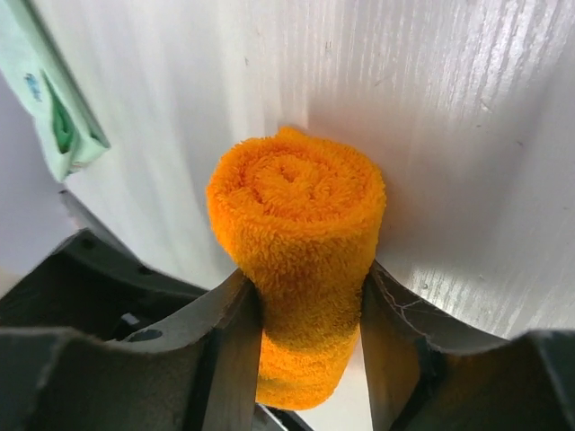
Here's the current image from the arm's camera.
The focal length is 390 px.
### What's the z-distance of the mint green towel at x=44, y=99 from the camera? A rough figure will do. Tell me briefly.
I'd say 34 cm.

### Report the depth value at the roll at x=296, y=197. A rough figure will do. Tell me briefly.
12 cm.

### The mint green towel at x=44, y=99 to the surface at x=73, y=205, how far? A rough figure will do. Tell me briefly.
Straight line: 29 cm.

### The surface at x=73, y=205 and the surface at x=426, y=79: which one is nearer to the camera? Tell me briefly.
Pretty sure it's the surface at x=426, y=79.

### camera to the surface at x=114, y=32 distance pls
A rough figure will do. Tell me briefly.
22 cm or so.

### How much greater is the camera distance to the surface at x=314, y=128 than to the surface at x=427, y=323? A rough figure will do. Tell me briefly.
Approximately 6 cm.

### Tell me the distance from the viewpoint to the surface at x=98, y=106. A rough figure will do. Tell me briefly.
I'd estimate 30 cm.

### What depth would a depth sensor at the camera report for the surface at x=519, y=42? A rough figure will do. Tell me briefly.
Somewhere near 8 cm.

